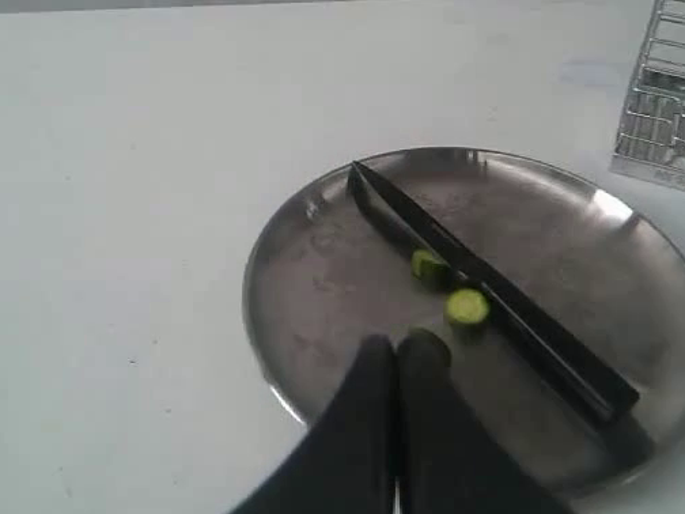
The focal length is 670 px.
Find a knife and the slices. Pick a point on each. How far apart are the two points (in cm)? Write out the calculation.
Knife: pixel (498, 298), depth ~ 36.8 cm
Slices: pixel (468, 309), depth ~ 36.7 cm
Difference in the image plane ~ 1.8 cm
Depth difference = 36.8 - 36.7 = 0.1 cm
Total distance = sqrt(difference in the image plane**2 + depth difference**2) = sqrt(1.8**2 + 0.1**2) = 1.8 cm
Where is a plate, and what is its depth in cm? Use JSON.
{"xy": [566, 237], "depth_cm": 42.9}
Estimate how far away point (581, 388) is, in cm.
33.5
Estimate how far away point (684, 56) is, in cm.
65.3
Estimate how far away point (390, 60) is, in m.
0.616
